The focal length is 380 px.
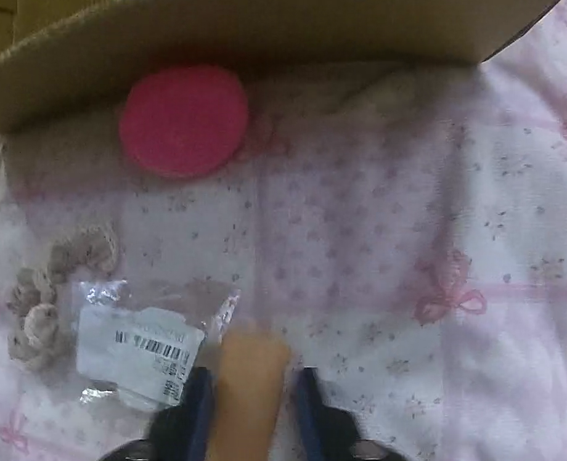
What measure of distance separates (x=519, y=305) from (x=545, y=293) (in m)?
0.012

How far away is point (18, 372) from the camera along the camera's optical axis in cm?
15.2

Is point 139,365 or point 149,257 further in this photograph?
point 149,257

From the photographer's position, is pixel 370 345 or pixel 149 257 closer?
pixel 370 345

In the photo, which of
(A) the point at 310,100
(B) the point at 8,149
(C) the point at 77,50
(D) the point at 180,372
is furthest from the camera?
(B) the point at 8,149

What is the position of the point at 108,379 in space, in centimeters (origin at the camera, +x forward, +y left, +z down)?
(12.5, 6.7, 5.5)

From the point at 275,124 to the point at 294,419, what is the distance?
10.7 centimetres

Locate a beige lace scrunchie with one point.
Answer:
(42, 301)

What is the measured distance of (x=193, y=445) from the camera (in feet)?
0.258

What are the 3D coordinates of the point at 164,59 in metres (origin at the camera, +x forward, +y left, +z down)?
(0.121, 0.040, -0.062)

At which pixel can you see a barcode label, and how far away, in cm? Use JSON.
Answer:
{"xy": [141, 344], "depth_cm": 12.8}

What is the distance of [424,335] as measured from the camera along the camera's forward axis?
10.8 centimetres

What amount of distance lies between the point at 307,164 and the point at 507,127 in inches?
3.01

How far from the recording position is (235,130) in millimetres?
133

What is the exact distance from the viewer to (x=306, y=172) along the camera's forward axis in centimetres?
13.7

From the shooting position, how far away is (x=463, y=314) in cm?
10.5

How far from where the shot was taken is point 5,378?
0.497 feet

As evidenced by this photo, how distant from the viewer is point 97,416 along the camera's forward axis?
0.434ft

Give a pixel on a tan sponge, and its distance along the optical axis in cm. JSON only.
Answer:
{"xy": [246, 412], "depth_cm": 10.8}

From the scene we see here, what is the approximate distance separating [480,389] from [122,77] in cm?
17.0
